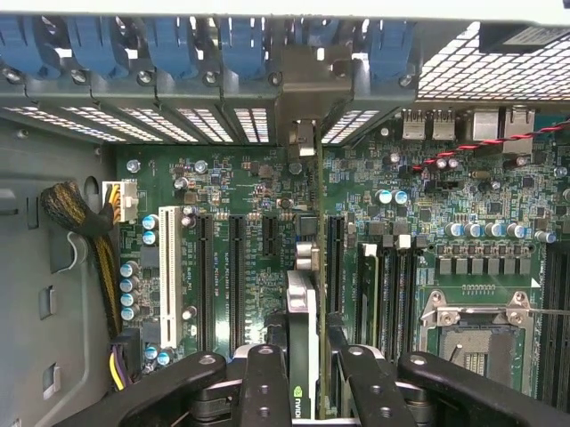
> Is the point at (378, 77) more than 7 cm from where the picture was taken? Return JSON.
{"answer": true}
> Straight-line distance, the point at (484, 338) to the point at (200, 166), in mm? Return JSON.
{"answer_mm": 214}
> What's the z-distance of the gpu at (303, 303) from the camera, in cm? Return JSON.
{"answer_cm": 14.1}
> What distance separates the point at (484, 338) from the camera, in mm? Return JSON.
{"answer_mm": 228}
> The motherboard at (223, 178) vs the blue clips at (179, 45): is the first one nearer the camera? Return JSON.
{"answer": false}
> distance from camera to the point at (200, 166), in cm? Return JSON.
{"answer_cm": 21.8}
